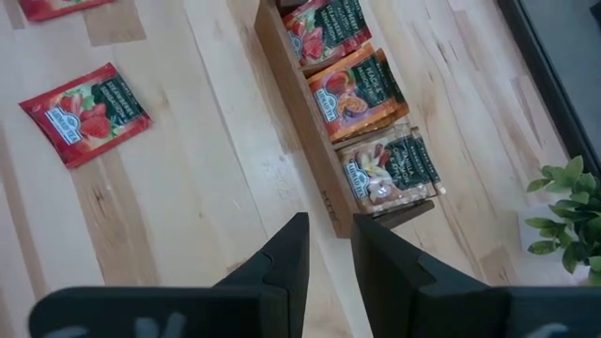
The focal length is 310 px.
[request] Lateral shift needed to align the end effector with the red strawberry tea sachet @ (88, 115)?
[reply] Left: 0.189 m.
[request] How far in front of the end effector tip, along its axis, is the red strawberry tea sachet @ (88, 115)?
[reply] 0.157 m.
